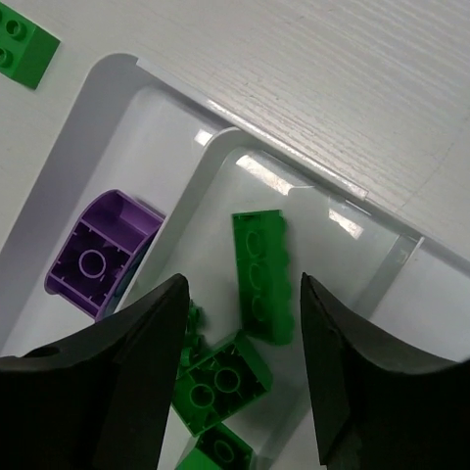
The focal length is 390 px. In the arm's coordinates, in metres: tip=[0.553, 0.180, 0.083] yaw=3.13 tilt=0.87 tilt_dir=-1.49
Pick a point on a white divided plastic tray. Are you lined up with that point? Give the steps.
White divided plastic tray: pixel (140, 134)
Going straight down, the gripper lands at: (254, 273)
Offset right in the picture ≈ -0.066 m
Offset up in the picture ≈ 0.073 m
Picture right, in the arm's axes = (cos(yaw), sin(yaw)) = (cos(3.13), sin(3.13)) = (-1.000, 0.012)
Picture up, in the arm's axes = (-sin(yaw), cos(yaw)) = (-0.012, -1.000)
Move = offset right × picture right + offset up × picture up = -0.066 × (-1.000, 0.012) + 0.073 × (-0.012, -1.000) = (0.065, -0.074) m
Target = tip + move = (0.553, 0.180) + (0.065, -0.074) = (0.618, 0.106) m
Distance to move = √(0.065² + (-0.074)²) = 0.098 m
Lined up (within 0.02 m)? 0.098 ≥ 0.02, so no
